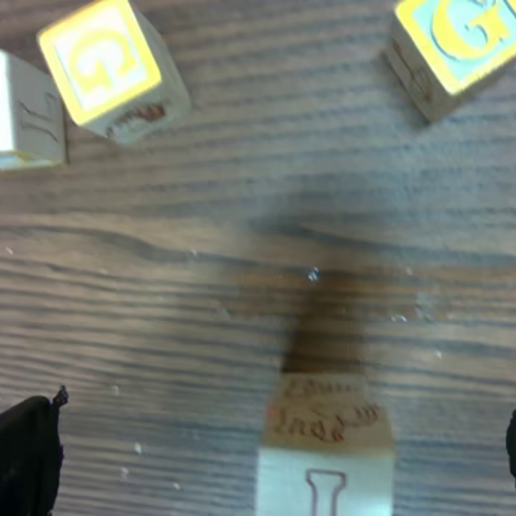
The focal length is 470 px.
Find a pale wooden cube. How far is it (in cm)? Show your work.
Pixel: (326, 453)
Edge pixels: (261, 445), (392, 445)
Size in the image = 392 - 261 = 131 px
Physical size ~ 2.8 cm
Distance from the camera = focal length * physical size / size in the image = 470 * 2.8 / 131 = 10.0 cm
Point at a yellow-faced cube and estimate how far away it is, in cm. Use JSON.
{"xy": [460, 37], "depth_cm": 12.5}
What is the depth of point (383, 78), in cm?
15.7
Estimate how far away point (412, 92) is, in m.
0.151
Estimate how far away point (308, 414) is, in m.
0.118
